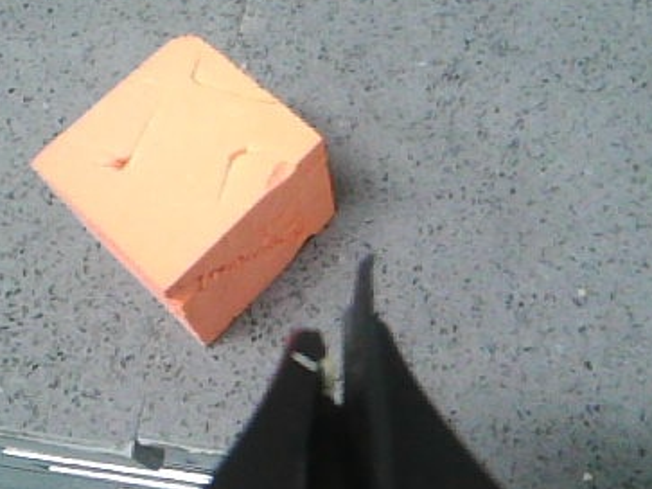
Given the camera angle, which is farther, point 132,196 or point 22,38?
point 22,38

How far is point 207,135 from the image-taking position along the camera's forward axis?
0.26 meters

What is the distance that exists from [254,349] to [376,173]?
75mm

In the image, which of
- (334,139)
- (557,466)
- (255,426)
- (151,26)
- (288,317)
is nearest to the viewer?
(255,426)

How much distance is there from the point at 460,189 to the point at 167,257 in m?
0.11

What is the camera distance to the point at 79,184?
9.92 inches

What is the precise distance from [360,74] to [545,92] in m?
0.07

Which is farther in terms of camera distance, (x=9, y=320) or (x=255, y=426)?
(x=9, y=320)

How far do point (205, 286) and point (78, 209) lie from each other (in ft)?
0.14

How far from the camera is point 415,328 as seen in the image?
0.957ft

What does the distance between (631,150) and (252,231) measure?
0.14 meters

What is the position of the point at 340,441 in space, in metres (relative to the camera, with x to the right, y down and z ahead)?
(0.002, 0.021, 0.099)

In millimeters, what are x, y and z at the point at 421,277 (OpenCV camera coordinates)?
(32, 11, 297)

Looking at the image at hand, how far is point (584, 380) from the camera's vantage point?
0.28m

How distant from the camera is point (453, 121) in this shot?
317 mm

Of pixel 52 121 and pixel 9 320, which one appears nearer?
pixel 9 320

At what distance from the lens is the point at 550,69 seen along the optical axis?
322 mm

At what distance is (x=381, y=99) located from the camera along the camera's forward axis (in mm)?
323

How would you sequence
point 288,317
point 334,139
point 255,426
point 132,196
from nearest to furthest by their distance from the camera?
1. point 255,426
2. point 132,196
3. point 288,317
4. point 334,139

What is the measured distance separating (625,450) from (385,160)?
0.12 metres

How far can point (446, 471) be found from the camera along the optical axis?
81mm

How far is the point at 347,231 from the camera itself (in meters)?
0.30

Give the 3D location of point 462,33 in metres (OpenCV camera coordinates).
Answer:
(0.052, -0.080, 0.331)
